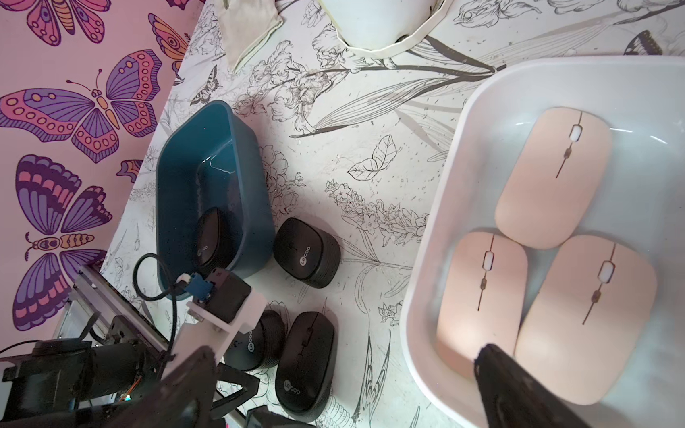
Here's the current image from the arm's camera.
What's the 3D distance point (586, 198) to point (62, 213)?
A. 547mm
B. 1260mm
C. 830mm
C. 830mm
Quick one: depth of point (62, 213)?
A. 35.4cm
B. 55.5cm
B. 55.5cm
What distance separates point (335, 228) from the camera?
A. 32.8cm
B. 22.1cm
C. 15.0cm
A. 32.8cm
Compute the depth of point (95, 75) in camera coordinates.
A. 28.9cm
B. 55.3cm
B. 55.3cm
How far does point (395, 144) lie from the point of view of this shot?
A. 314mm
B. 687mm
A. 314mm
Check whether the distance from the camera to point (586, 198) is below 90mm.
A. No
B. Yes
A. No
